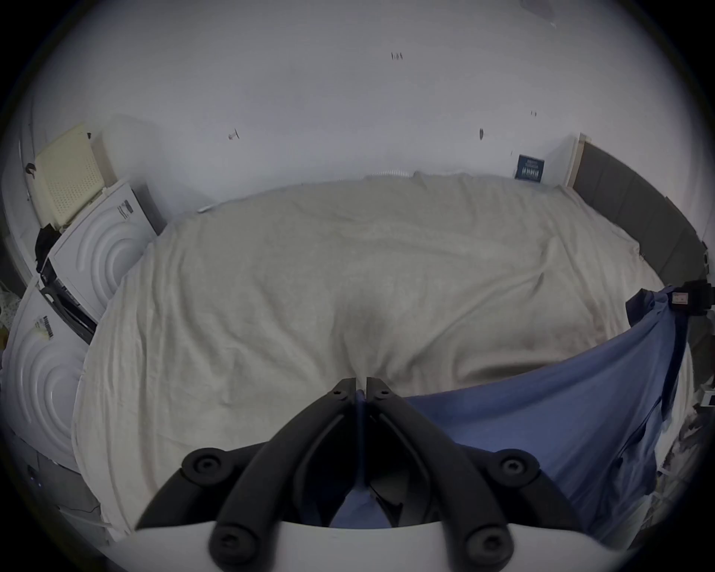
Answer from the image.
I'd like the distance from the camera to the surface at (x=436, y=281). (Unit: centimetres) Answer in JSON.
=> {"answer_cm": 33.3}
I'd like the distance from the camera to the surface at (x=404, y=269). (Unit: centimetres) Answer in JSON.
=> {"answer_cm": 35.9}
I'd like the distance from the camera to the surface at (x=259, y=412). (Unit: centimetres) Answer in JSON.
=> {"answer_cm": 21.6}
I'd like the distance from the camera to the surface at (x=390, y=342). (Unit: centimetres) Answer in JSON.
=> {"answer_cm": 27.3}
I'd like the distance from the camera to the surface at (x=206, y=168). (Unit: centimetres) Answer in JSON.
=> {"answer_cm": 68.4}
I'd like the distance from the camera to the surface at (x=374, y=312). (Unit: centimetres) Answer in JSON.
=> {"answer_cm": 30.7}
